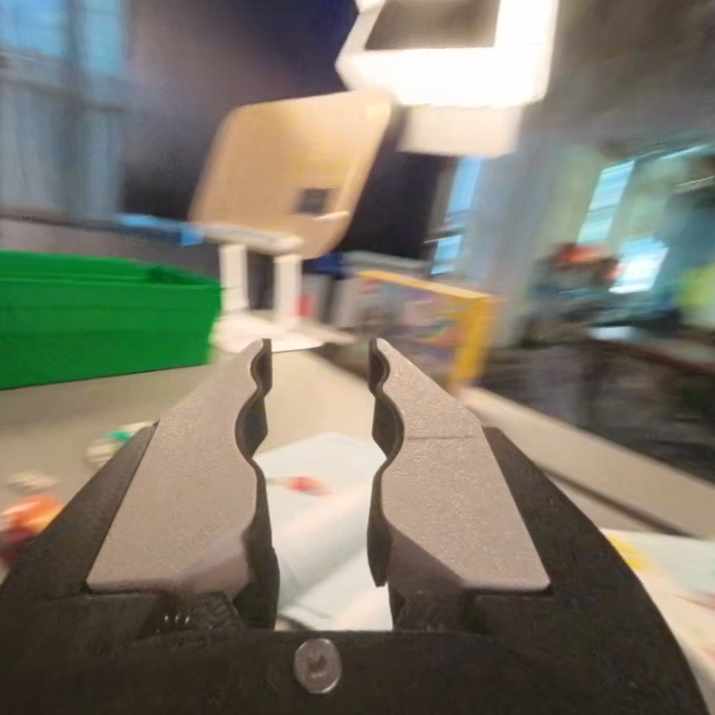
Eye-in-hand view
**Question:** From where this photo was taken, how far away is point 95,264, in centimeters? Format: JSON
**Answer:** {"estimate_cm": 55.0}

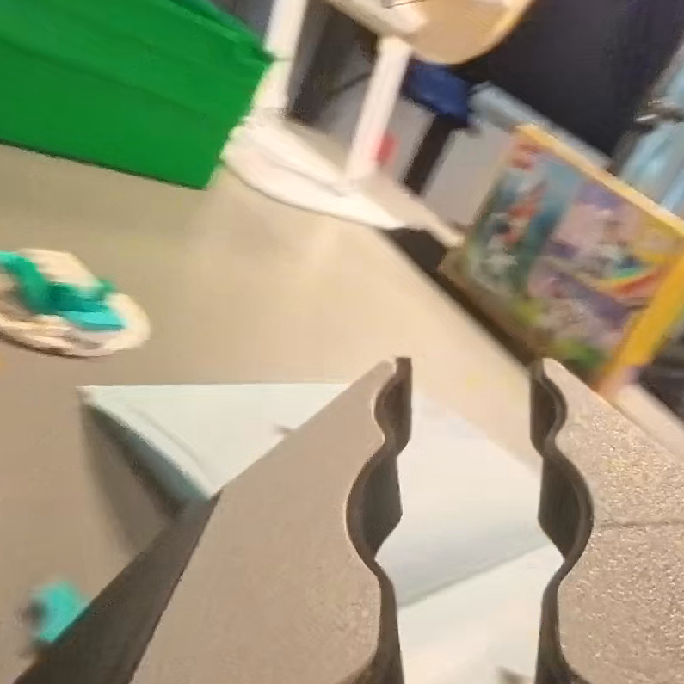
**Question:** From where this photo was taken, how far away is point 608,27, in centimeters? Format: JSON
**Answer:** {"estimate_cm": 180.7}

